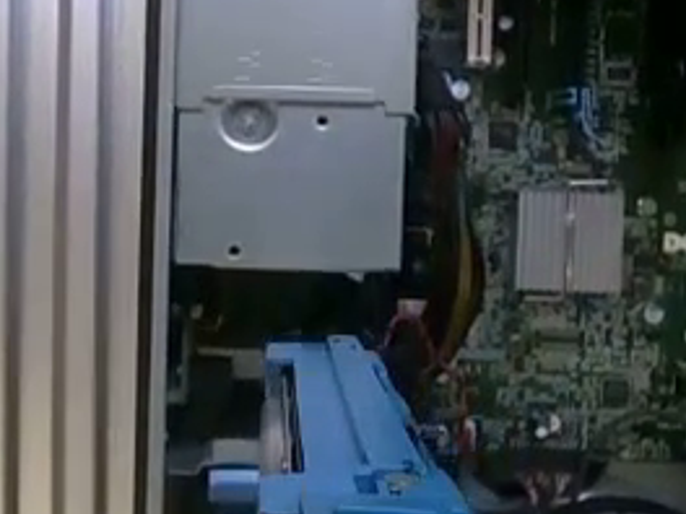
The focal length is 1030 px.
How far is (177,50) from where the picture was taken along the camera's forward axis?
0.28 metres

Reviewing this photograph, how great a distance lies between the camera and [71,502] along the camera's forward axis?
44.3cm

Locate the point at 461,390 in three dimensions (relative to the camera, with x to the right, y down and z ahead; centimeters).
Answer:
(4.9, 5.6, 43.7)

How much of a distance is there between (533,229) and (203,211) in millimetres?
187

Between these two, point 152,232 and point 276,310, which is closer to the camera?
point 152,232

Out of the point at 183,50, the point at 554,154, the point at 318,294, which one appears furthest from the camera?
the point at 554,154

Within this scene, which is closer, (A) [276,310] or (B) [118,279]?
(A) [276,310]

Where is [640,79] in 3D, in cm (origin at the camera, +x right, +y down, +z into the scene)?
(12.3, -7.4, 43.9)

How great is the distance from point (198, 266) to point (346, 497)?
0.562 feet

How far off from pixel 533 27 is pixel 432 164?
106 mm

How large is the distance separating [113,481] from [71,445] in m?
0.02

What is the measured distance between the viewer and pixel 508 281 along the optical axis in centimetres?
43.5

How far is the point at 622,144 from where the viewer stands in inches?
17.28

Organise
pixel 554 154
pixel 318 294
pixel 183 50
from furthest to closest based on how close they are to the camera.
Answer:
pixel 554 154 > pixel 318 294 > pixel 183 50

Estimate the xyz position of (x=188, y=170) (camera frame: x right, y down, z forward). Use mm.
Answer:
(-43, -24, 281)

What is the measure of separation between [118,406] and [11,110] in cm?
13.7

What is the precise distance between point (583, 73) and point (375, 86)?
0.18m

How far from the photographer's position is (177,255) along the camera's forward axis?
0.28 meters

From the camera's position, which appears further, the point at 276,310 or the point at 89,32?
the point at 89,32

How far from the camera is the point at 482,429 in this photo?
1.440ft

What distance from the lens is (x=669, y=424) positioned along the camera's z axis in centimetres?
44.7

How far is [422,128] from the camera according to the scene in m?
0.36

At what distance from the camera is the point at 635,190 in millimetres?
441
